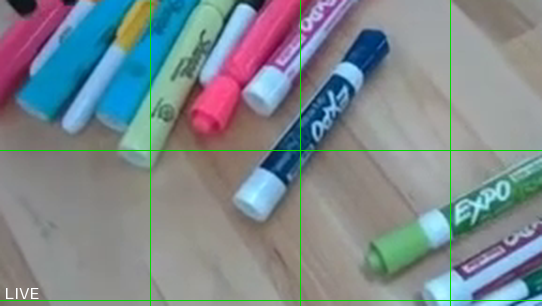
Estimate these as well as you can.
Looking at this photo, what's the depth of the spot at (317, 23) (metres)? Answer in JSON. {"estimate_m": 0.328}
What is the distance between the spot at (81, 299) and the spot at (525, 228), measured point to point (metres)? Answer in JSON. {"estimate_m": 0.206}
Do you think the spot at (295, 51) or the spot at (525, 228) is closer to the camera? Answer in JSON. {"estimate": "spot at (525, 228)"}
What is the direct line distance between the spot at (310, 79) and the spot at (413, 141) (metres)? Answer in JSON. {"estimate_m": 0.065}
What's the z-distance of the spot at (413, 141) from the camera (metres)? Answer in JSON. {"estimate_m": 0.310}
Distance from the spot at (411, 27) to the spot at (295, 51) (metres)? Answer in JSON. {"estimate_m": 0.073}
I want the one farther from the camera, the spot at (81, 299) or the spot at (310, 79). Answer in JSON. {"estimate": "spot at (310, 79)"}
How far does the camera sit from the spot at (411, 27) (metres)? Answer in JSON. {"estimate_m": 0.345}
